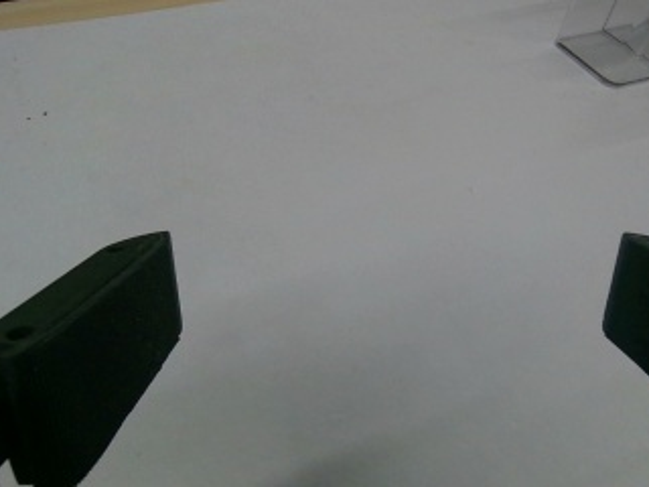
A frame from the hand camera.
The distance of the surface at 457,329 from the surface at 106,57 is about 262 mm.
For the surface at 435,323 versus the surface at 106,57, closer to the camera is the surface at 435,323.
Along the camera's viewing axis, the surface at 457,329 is 163 mm out.
Between the surface at 86,108 and the surface at 98,193, the greater distance from the camera belongs to the surface at 86,108.
